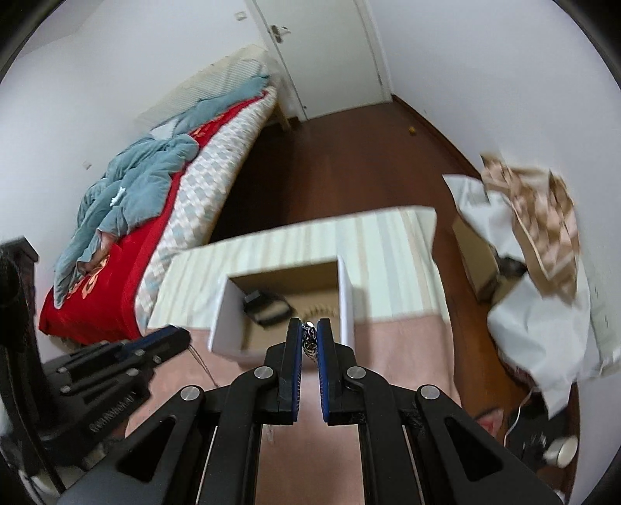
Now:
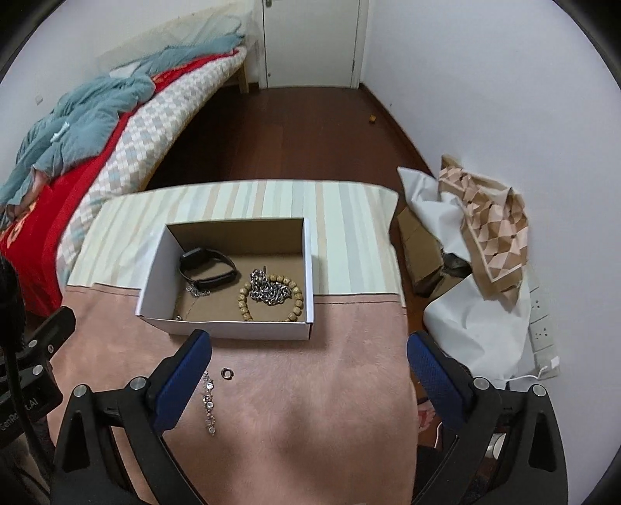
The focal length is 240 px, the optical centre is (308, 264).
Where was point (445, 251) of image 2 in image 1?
[499, 254]
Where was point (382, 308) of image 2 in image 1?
[420, 325]
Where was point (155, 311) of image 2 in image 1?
[225, 345]
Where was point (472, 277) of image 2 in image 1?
[528, 275]
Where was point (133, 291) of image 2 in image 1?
[205, 330]
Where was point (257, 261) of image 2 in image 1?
[309, 297]
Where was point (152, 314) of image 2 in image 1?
[223, 348]
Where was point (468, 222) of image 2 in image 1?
[519, 219]
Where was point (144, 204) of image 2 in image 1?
[209, 257]
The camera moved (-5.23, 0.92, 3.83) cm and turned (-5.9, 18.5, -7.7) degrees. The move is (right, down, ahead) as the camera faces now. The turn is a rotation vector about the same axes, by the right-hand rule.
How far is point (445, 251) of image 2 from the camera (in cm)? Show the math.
In image 1: (499, 254)
Lens distortion: too large to triangulate
Estimated depth ≈ 63.3 cm
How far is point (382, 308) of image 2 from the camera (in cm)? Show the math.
In image 1: (420, 325)
Lens distortion: too large to triangulate
Estimated depth ≈ 28.6 cm
